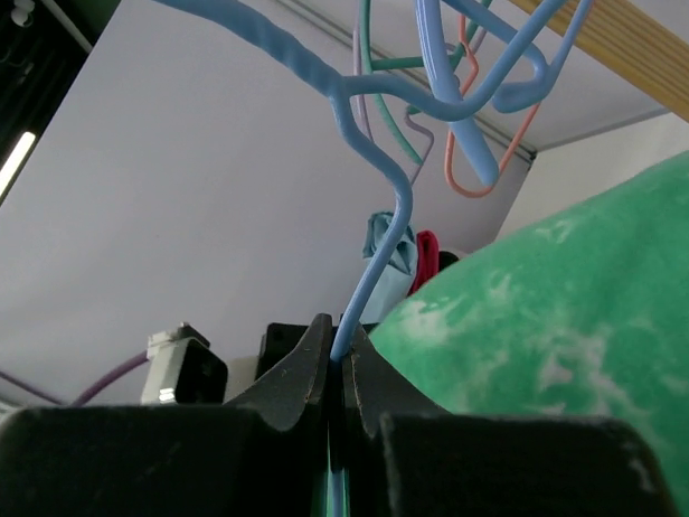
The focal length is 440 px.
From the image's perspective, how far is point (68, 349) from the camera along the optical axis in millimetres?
903

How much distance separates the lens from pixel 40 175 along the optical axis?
870mm

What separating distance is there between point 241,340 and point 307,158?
0.43 meters

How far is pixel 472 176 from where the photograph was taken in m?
1.03

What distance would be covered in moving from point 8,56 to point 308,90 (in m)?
2.05

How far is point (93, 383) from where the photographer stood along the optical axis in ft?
3.01

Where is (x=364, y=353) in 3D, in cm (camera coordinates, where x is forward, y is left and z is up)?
(10.6, -0.5, -2.3)

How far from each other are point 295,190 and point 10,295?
61.4 cm

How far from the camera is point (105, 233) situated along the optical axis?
899mm

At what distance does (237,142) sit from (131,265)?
340 millimetres

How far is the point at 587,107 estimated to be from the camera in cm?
78.9

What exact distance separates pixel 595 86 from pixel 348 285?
23.91 inches

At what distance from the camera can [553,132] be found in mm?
915

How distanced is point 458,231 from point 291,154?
42.5 centimetres

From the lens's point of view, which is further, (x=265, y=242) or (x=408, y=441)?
(x=265, y=242)

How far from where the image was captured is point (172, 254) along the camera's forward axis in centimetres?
92.6

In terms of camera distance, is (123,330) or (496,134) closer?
(123,330)

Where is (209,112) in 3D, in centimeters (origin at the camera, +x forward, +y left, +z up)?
(91.9, 28.2, 30.6)

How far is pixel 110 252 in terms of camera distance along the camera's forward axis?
90.3 centimetres

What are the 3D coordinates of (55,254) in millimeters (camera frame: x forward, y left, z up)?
(885, 587, 8)

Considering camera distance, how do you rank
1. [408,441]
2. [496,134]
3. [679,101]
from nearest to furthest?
[408,441], [679,101], [496,134]

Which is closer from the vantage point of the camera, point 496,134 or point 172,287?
point 172,287

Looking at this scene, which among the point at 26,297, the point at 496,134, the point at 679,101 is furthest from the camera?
the point at 496,134
